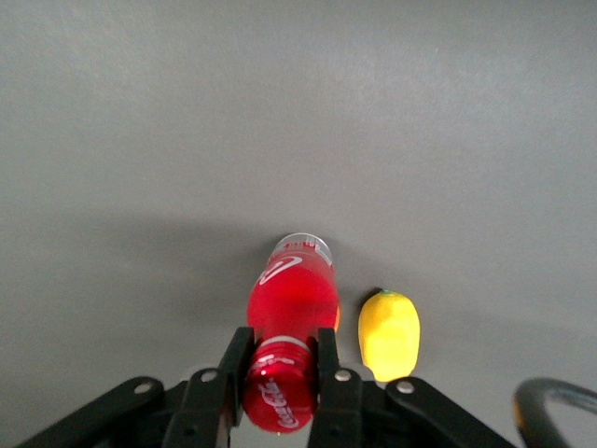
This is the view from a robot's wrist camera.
The camera sees pixel (419, 161) at a depth of 31 centimeters.
The camera sees pixel (31, 44) at a depth of 30 centimeters.
The camera sees pixel (474, 200) at a depth of 31 centimeters.
The camera sees pixel (344, 287) at a depth of 33 centimeters.
